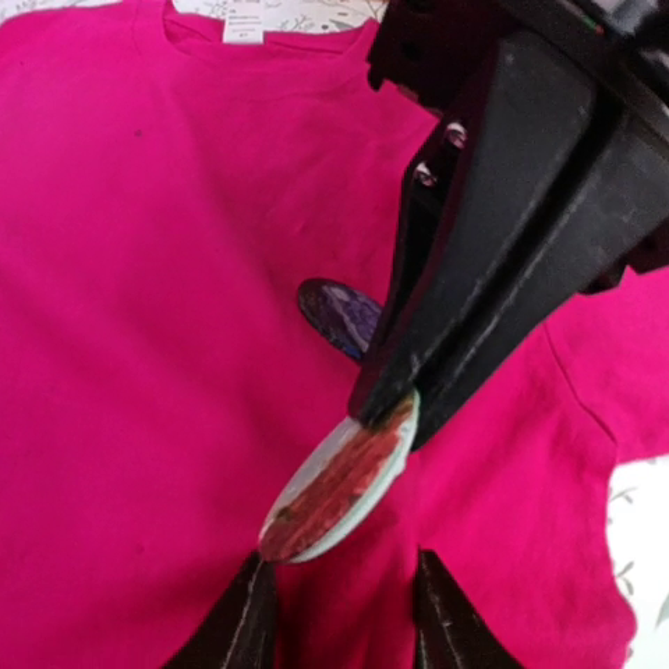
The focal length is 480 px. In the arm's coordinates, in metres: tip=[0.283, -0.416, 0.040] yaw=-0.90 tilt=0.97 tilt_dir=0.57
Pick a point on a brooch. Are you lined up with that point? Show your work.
Brooch: pixel (339, 481)
Spot straight below the gripper: (331, 570)
Gap right in the image ≈ -0.004 m
Gap up in the image ≈ 0.015 m
Image right, in the arm's axes = (cos(yaw), sin(yaw)) = (cos(-0.90), sin(-0.90)) = (0.622, -0.783)
Image up, in the arm's axes = (-sin(yaw), cos(yaw)) = (0.783, 0.622)
Move = gap right × image right + gap up × image up = -0.004 × (0.622, -0.783) + 0.015 × (0.783, 0.622) = (0.009, 0.012) m
Goal = tip + move = (0.283, -0.416) + (0.009, 0.012) = (0.292, -0.404) m
Length of the move = √(0.009² + 0.012²) = 0.015 m
Lined up (within 0.02 m)? 0.015 < 0.02, so yes
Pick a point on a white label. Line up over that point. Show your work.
White label: pixel (244, 21)
Spot straight below the gripper: (331, 570)
Gap right in the image ≈ -0.062 m
Gap up in the image ≈ 0.317 m
Image right, in the arm's axes = (cos(yaw), sin(yaw)) = (cos(-0.90), sin(-0.90)) = (0.622, -0.783)
Image up, in the arm's axes = (-sin(yaw), cos(yaw)) = (0.783, 0.622)
Move = gap right × image right + gap up × image up = -0.062 × (0.622, -0.783) + 0.317 × (0.783, 0.622) = (0.210, 0.246) m
Goal = tip + move = (0.283, -0.416) + (0.210, 0.246) = (0.493, -0.170) m
Length of the move = √(0.210² + 0.246²) = 0.323 m
Lined up before the move (within 0.02 m)? 0.323 ≥ 0.02, so no
